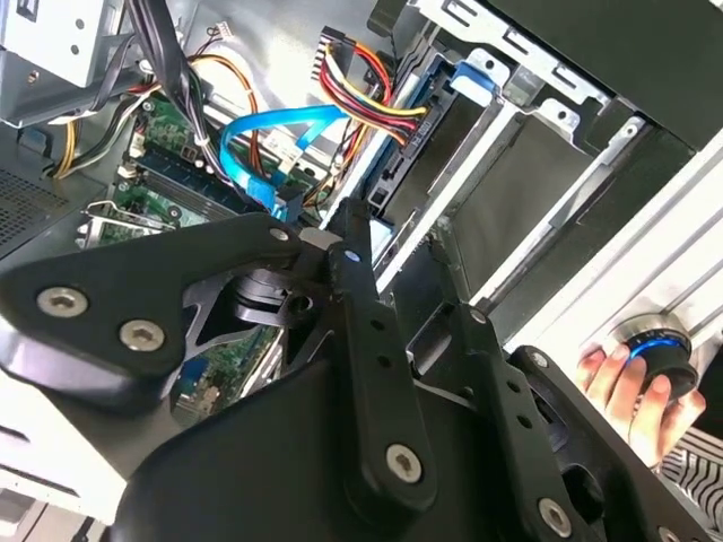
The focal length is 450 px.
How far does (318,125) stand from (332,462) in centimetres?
24.9

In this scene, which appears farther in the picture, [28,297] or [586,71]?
[586,71]

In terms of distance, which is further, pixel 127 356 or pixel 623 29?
pixel 623 29

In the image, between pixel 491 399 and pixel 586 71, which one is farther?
pixel 586 71

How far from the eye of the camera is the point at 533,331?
429 mm

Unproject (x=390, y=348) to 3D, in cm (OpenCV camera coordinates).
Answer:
(0.6, 1.5, 8.5)

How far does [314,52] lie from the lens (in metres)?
0.316

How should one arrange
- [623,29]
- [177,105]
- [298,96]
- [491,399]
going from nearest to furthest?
[491,399] → [623,29] → [177,105] → [298,96]

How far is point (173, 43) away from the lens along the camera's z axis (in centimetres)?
20.8

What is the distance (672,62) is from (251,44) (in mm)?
260

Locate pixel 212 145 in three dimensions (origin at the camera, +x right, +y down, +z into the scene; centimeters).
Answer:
(-9.0, -7.6, 27.5)

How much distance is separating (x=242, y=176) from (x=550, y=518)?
0.159m

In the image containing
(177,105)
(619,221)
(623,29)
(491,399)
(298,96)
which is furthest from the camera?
(298,96)

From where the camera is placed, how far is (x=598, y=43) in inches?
5.89

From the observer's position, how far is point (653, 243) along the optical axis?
1.233ft

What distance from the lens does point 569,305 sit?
0.411m

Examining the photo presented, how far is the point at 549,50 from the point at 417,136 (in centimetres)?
5.5

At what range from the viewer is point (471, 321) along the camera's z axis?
0.119 metres

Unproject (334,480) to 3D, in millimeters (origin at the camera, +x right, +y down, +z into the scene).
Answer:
(-3, 30, 63)

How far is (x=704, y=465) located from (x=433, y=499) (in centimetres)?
79.8

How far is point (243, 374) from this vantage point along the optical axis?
42.4 centimetres

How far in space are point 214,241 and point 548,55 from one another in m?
0.134

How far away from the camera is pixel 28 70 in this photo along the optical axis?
0.198 metres
